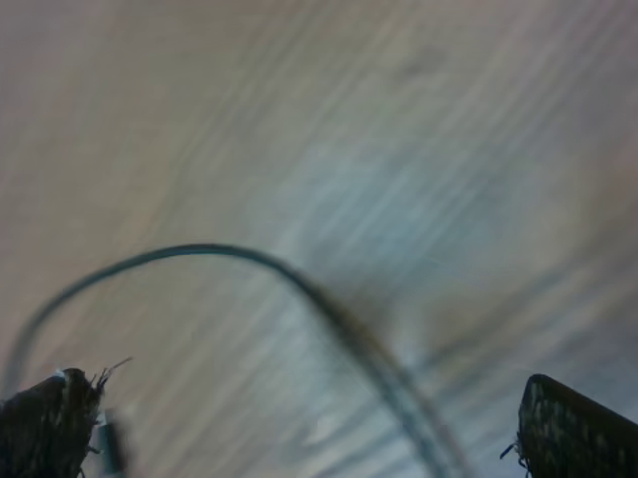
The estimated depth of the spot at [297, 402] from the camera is 178 millimeters.
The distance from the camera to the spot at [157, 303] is 203 millimeters.
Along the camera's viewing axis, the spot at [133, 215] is 207 millimeters out.
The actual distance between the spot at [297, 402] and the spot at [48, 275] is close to 154 millimeters.
